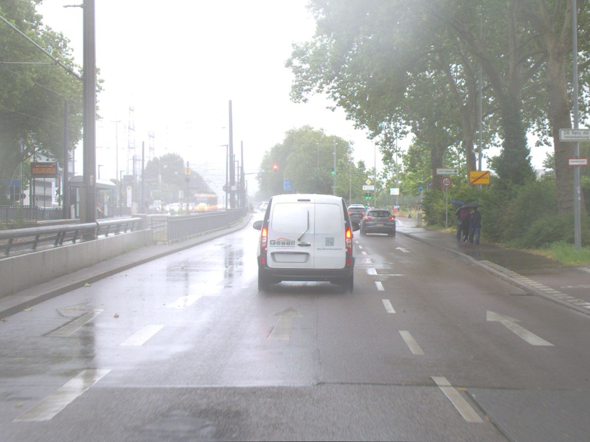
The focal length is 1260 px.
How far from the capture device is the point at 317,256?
2182 cm

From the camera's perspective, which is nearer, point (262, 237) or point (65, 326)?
point (65, 326)

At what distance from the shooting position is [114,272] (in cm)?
2623

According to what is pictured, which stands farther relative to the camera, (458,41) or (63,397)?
(458,41)

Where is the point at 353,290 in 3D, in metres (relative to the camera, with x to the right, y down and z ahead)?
(1.03, 1.22, 22.15)

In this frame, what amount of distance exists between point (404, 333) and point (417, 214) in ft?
182

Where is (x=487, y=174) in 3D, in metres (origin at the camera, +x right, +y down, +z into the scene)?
(8.68, -2.10, 56.85)

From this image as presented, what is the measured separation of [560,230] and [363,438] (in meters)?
32.7

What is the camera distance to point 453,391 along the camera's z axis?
10.5 meters

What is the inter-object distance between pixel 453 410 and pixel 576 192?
32095 millimetres

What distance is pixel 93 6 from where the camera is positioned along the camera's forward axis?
29.8 meters

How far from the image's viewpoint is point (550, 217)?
41354mm

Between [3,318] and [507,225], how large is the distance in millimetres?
34810

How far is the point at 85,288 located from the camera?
22.0 m

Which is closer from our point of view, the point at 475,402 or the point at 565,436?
the point at 565,436

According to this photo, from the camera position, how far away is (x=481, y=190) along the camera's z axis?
56.8m

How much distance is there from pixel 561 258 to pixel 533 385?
1005 inches

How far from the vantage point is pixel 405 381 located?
1089cm

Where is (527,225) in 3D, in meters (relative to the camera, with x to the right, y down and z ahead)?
(8.01, 0.16, 43.52)

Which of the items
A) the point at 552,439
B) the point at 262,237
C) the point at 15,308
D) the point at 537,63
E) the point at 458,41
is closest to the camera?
the point at 552,439

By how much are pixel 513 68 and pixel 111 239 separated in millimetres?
30352

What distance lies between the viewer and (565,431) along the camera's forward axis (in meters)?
8.69

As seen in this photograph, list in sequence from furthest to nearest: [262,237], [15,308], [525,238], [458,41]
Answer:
[458,41] > [525,238] > [262,237] > [15,308]
